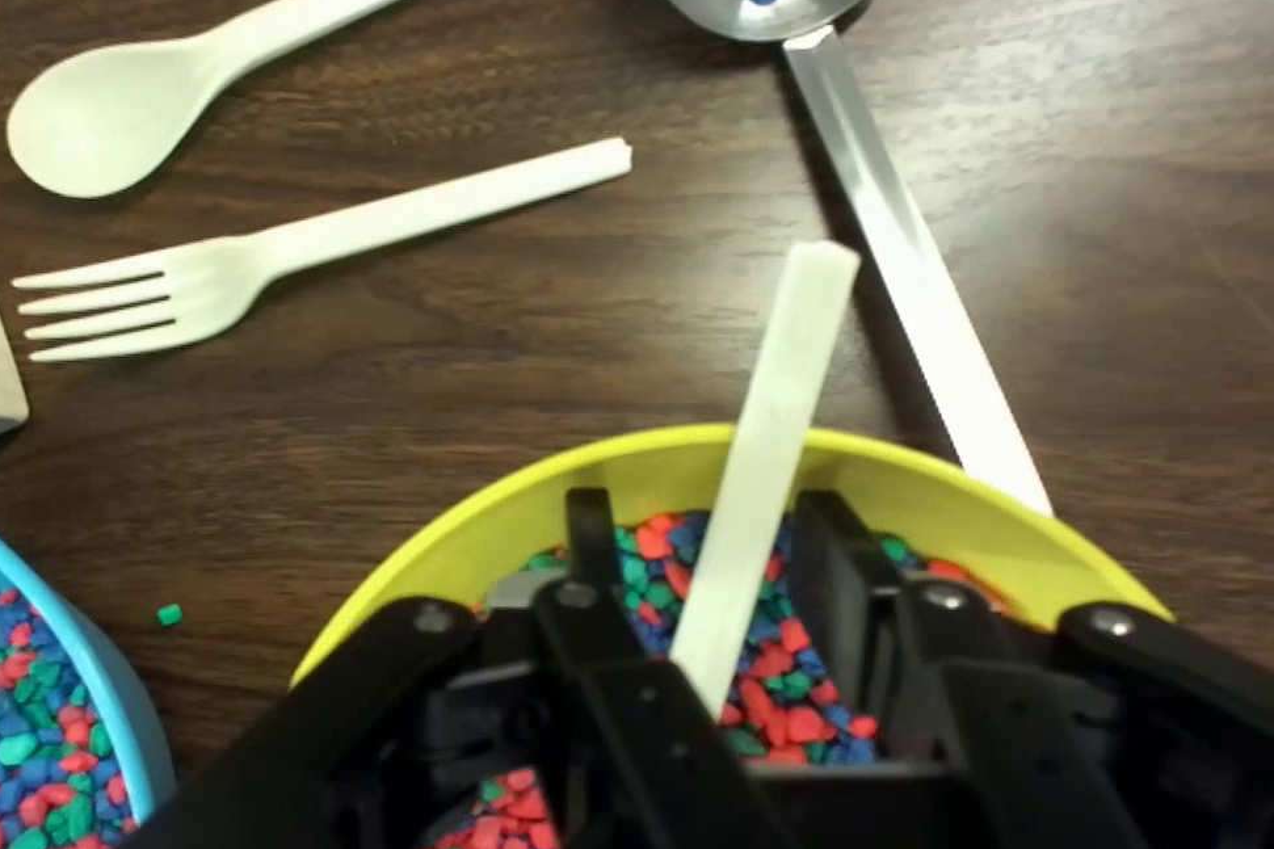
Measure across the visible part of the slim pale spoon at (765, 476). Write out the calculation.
True size ≈ 1.2 cm
Endpoints: (724, 464), (793, 485)
Size in the image = √((793 − 724)² + (485 − 464)²) = 72 px
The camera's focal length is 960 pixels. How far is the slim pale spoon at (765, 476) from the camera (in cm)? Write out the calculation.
Depth = focal length × true size / size in the image = 960 × 1.2 / 72 = 16.0 cm
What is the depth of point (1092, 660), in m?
0.12
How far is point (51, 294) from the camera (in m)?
0.25
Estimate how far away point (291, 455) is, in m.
0.24
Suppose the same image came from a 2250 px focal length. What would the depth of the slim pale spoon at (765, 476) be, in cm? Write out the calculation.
Depth = focal length × true size / size in the image = 2250 × 1.2 / 72 = 37.5 cm
